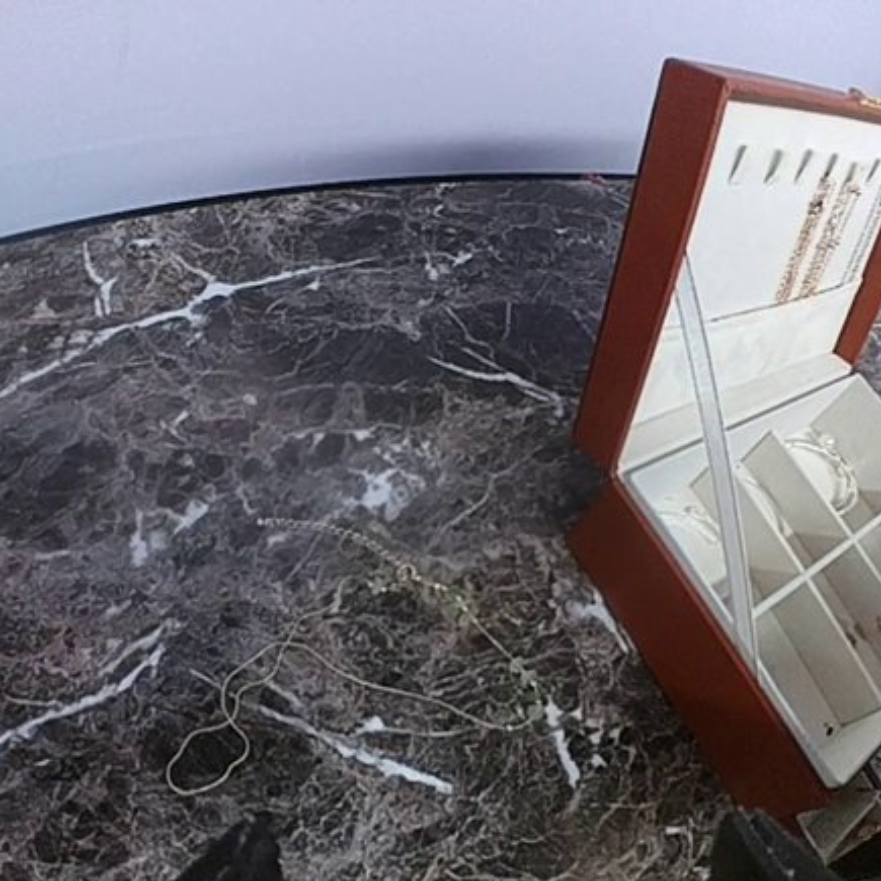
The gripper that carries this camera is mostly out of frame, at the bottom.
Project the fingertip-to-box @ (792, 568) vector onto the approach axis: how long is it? ~0.227 m
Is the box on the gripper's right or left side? right
